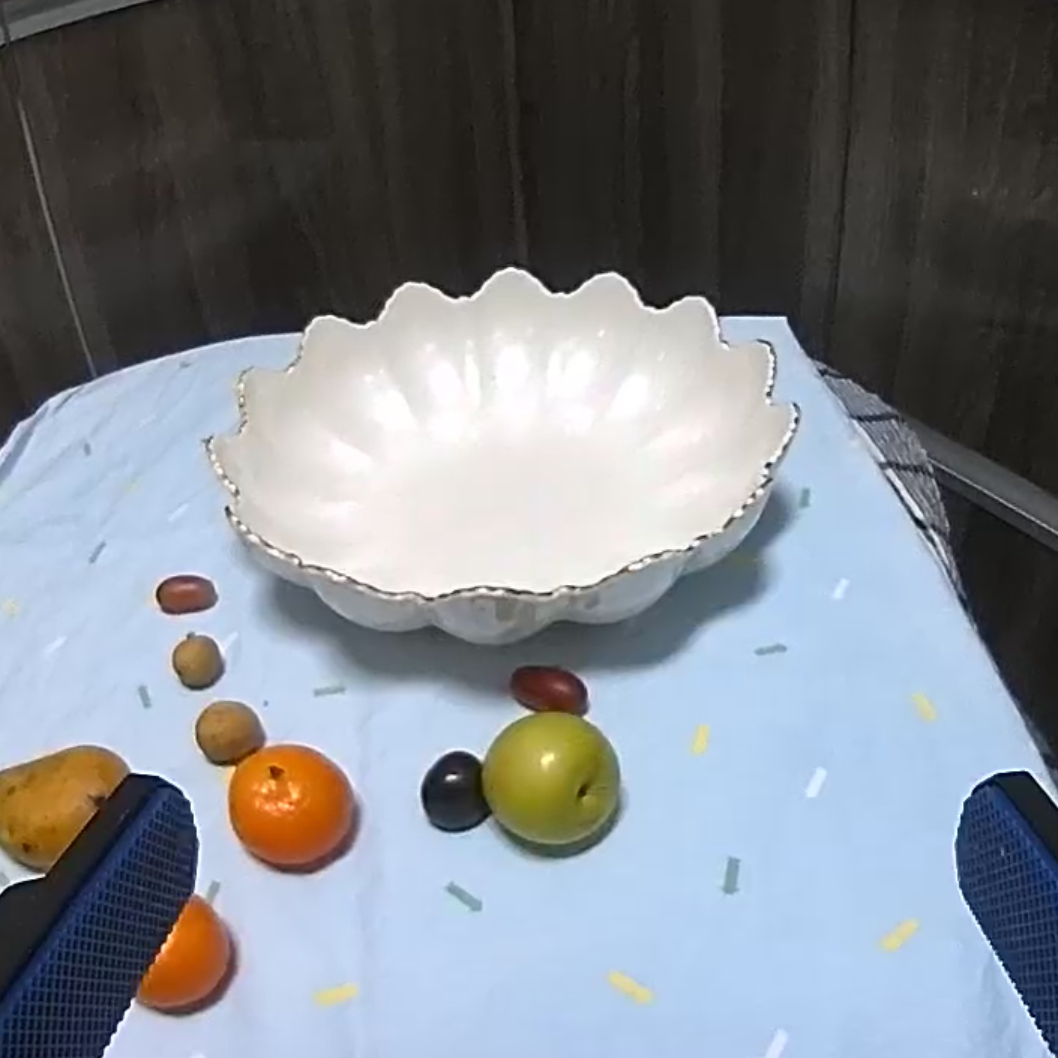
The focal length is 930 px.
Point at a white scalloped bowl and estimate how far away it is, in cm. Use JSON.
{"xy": [503, 468], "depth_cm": 50.5}
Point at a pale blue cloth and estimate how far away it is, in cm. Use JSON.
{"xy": [563, 1054], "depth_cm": 25.7}
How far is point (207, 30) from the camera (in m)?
0.61
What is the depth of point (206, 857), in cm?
32.0
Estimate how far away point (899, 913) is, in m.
0.29
